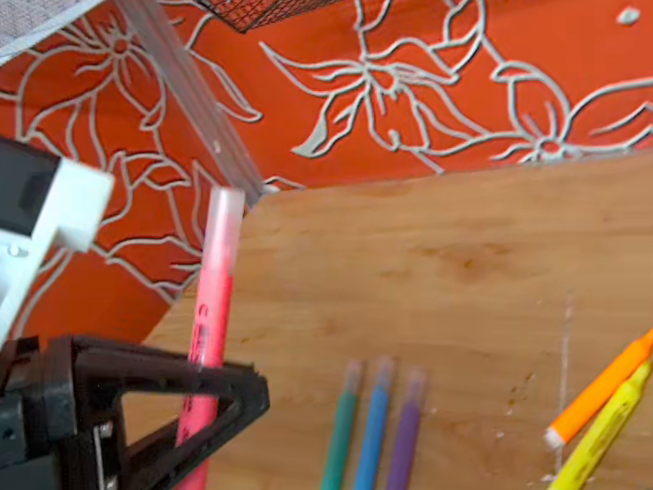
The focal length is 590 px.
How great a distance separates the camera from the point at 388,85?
0.75 metres

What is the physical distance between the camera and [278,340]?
26.46 inches

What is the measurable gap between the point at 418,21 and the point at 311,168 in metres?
0.31

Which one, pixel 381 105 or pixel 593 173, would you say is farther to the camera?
pixel 381 105

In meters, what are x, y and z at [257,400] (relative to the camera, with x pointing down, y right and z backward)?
(0.063, -0.028, -0.278)

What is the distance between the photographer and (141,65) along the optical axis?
87.6cm

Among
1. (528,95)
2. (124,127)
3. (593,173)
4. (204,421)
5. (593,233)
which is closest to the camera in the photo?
(204,421)

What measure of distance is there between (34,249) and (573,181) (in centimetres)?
53.7

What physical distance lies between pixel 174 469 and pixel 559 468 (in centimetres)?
27.0

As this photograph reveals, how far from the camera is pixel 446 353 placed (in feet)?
1.75

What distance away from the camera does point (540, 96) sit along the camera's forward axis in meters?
0.65

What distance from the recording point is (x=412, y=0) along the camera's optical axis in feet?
2.16

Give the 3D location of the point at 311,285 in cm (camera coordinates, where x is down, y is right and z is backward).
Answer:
(4.1, -1.3, -72.1)

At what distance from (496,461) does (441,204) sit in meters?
0.34

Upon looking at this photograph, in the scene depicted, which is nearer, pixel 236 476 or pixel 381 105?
pixel 236 476

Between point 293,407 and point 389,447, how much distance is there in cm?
12.4

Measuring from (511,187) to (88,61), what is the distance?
573mm

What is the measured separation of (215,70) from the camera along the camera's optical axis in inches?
35.14

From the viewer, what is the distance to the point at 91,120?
2.693ft

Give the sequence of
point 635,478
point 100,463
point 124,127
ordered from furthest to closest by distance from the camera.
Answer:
point 124,127 → point 635,478 → point 100,463

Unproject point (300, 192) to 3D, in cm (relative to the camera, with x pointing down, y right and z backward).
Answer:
(-7.9, -3.4, -91.6)

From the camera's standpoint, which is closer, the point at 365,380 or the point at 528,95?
the point at 365,380

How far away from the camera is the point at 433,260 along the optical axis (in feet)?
2.10
